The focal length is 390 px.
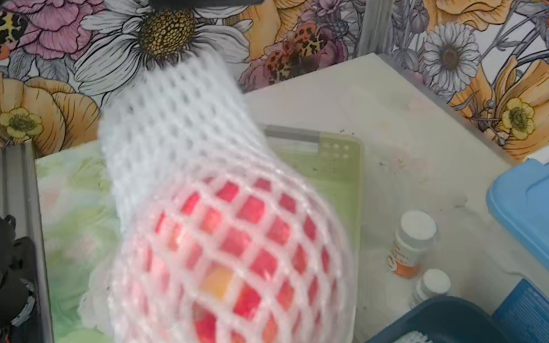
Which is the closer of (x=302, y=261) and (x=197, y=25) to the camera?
(x=302, y=261)

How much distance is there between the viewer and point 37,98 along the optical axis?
24.84 inches

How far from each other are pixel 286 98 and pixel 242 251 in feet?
2.198

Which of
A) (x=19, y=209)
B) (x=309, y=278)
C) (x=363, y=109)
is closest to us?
(x=309, y=278)

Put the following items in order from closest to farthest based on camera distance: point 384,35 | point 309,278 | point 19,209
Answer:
point 309,278, point 19,209, point 384,35

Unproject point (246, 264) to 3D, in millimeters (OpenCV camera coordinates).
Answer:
(-7, 21, 92)

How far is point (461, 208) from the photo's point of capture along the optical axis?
576 millimetres

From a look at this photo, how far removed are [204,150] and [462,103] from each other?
2.410 feet

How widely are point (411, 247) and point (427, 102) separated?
0.368 m

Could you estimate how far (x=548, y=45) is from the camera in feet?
1.886

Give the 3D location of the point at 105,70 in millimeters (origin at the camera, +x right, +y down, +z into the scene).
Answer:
(-286, -157, 655)

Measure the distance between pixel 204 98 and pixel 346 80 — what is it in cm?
68.9

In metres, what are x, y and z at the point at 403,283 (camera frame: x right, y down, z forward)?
(0.165, 0.136, 0.496)

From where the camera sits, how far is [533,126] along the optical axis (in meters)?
0.631

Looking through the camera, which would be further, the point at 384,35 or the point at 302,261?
the point at 384,35

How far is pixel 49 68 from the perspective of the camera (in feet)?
2.012

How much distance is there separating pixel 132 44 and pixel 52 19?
11.9 cm

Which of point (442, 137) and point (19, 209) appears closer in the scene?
point (19, 209)

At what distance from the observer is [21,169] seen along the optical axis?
2.041 feet

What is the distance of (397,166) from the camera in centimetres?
63.0

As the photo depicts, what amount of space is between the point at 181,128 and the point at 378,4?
802 mm

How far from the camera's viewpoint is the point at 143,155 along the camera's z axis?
12.3 cm

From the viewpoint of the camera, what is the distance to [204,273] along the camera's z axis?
3.63 inches
